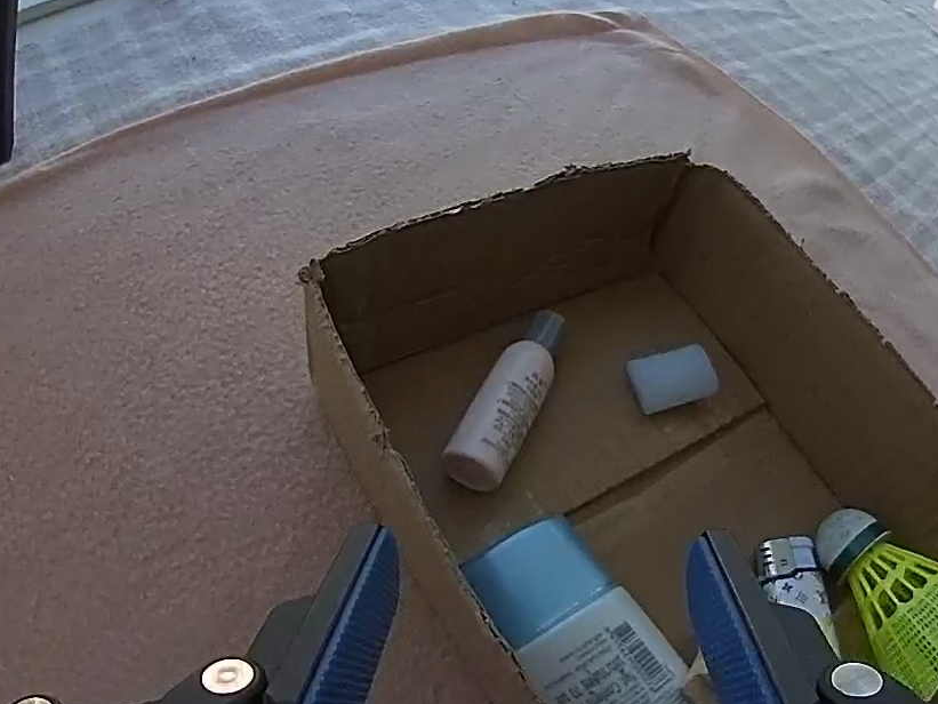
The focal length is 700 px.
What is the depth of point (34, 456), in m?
0.198
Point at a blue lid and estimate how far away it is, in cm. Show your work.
Position in the image: (536, 577)
Opposite edges: (509, 536), (564, 620)
Apparent size = sqrt((564 - 509)^2 + (620 - 536)^2) = 100 px
Physical size ≈ 2.9 cm
Distance from the camera = focal length * physical size / apparent size = 700 * 2.9 / 100 = 20.3 cm
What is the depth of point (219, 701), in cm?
6.8
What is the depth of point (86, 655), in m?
0.168
